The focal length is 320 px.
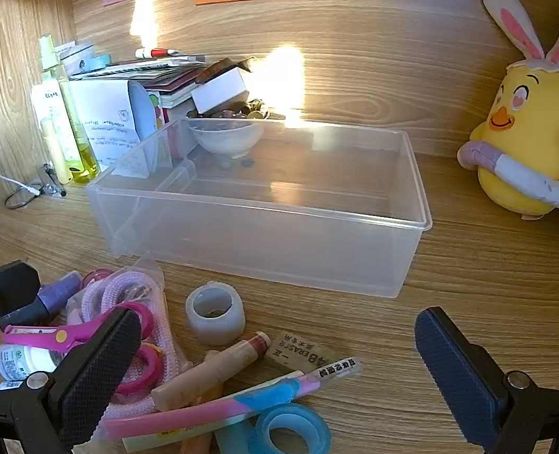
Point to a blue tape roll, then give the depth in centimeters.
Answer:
[290, 439], 15.2 centimeters

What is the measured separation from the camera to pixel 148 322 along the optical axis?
0.179 m

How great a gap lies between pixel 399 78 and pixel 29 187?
53.0 centimetres

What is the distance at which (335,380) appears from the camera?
181 millimetres

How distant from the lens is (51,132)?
13.76 inches

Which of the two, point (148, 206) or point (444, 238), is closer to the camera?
point (148, 206)

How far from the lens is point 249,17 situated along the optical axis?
14.64 inches

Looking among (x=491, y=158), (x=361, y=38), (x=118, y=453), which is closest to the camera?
(x=118, y=453)

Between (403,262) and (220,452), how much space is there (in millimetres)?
161

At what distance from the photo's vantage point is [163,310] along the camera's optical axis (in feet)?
0.645

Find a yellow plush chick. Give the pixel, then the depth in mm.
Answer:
[536,134], 229 mm

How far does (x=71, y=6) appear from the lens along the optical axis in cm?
38.8

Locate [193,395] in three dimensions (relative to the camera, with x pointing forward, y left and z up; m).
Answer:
(0.151, 0.045, -0.089)

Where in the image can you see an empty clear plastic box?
(272, 239)

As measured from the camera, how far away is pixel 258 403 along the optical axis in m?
0.140

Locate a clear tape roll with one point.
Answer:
(213, 314)

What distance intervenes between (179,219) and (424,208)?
0.555ft

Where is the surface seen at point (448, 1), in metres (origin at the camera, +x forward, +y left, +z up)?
(0.288, -0.210, 0.276)

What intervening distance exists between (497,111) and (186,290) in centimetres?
35.9

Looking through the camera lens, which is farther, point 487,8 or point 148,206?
point 487,8

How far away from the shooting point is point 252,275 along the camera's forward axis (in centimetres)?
25.1

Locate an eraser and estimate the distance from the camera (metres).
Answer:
[297, 351], 0.189 metres
